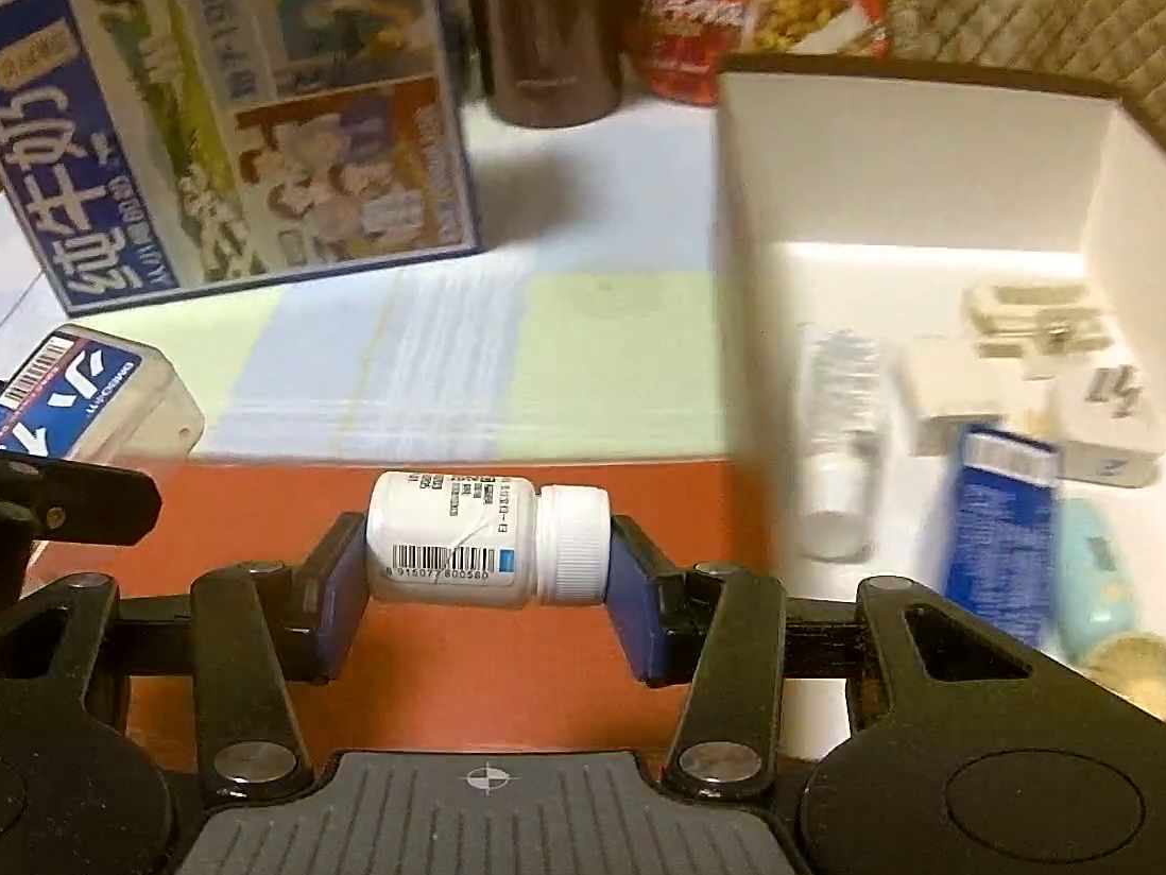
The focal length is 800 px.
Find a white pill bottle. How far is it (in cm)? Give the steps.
Pixel: (449, 539)
Endpoints: (484, 605), (491, 476)
Size in the image = √((491 − 484)² + (605 − 476)²) = 129 px
Physical size ≈ 2.2 cm
Distance = focal length × physical size ÷ size in the image = 800 × 2.2 ÷ 129 = 13.6 cm
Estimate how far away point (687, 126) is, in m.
0.553
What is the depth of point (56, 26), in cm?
34.5
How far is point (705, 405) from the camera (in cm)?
35.6
